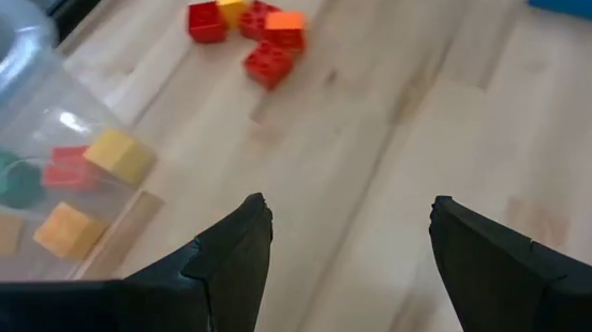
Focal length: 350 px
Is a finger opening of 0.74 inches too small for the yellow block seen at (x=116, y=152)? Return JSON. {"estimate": true}
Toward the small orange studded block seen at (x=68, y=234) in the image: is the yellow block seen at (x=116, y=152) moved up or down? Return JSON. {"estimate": "down"}
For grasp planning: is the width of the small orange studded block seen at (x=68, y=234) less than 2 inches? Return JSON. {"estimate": true}
